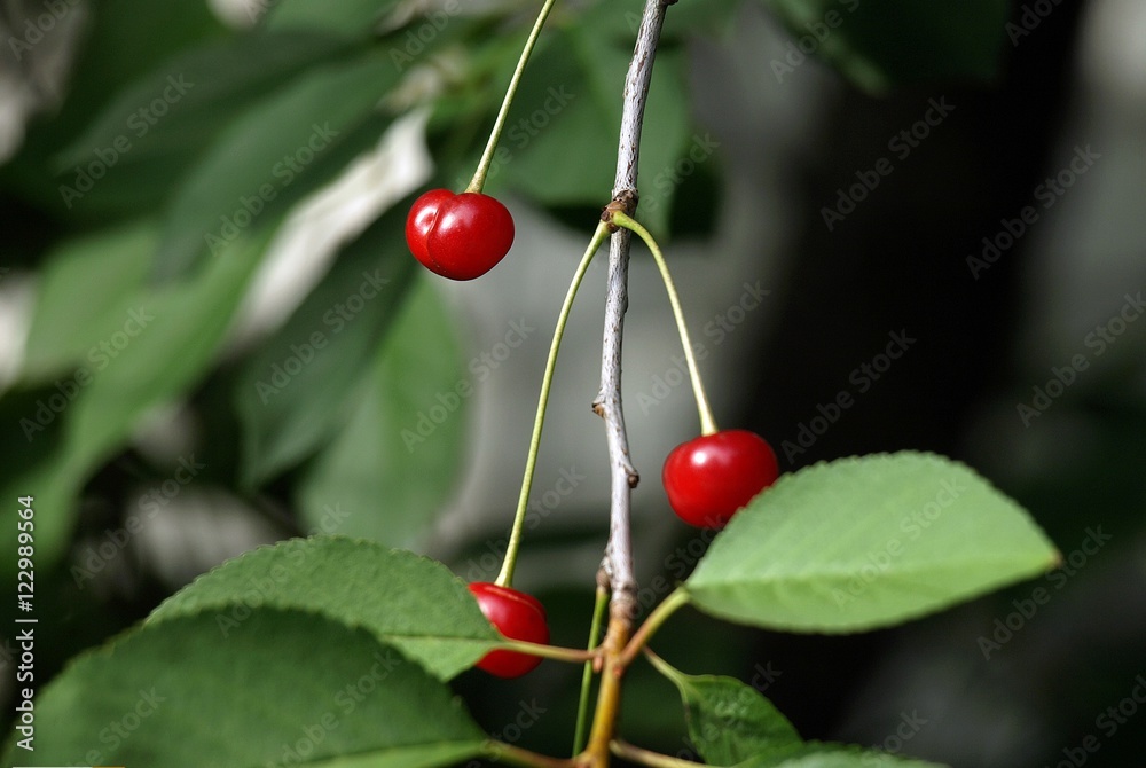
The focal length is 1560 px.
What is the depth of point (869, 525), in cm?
18.1
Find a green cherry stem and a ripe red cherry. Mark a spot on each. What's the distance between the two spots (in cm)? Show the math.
Green cherry stem: pixel (546, 401), depth ≈ 22.8 cm
Ripe red cherry: pixel (717, 476), depth ≈ 22.5 cm
Gap across the image ≈ 2.7 cm
Depth gap = 22.8 − 22.5 = 0.3 cm
Straight-line distance = √(gap across the image² + depth gap²) = √(2.7² + 0.3²) = 2.7 cm
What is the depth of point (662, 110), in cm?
29.0
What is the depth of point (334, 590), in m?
0.187
